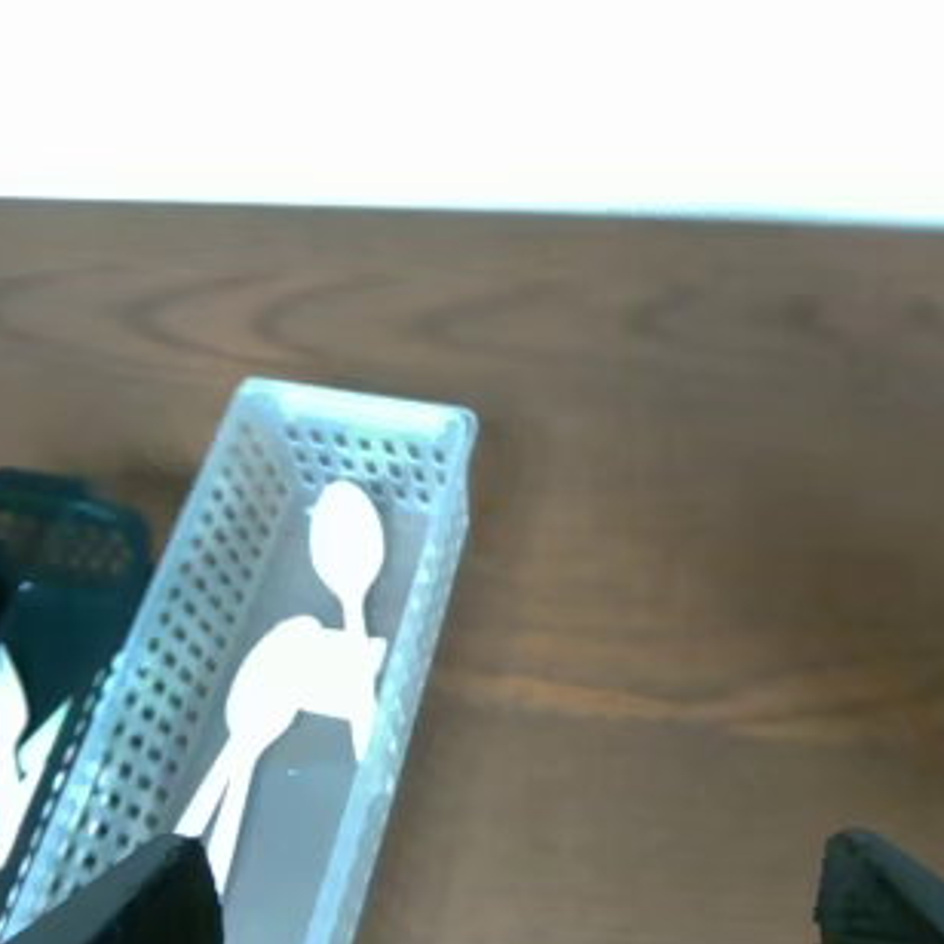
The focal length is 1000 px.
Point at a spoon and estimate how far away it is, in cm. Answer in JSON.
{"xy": [347, 540], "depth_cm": 53.2}
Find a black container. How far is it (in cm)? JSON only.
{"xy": [13, 562], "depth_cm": 51.8}
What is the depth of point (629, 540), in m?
0.54
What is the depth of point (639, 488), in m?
0.56
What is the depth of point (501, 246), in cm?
65.7
